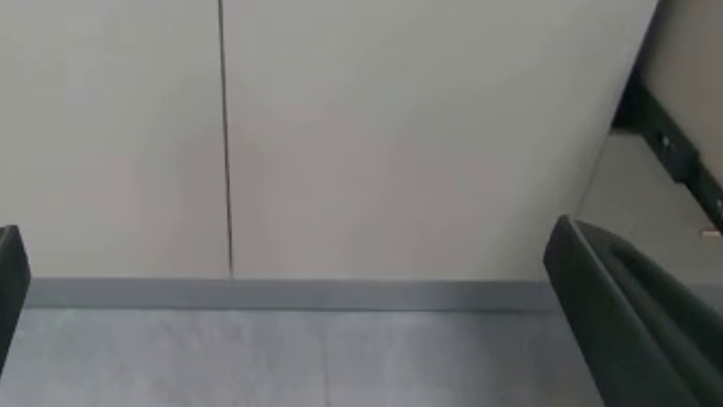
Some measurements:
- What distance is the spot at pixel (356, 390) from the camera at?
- About 90.2 cm.
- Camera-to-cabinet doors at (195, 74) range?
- About 69.6 cm.
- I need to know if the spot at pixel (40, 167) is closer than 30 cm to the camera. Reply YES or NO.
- NO.
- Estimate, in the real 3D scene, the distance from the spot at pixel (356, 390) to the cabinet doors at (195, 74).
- About 45.3 cm.
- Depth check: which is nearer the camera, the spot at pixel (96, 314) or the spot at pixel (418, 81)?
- The spot at pixel (418, 81).
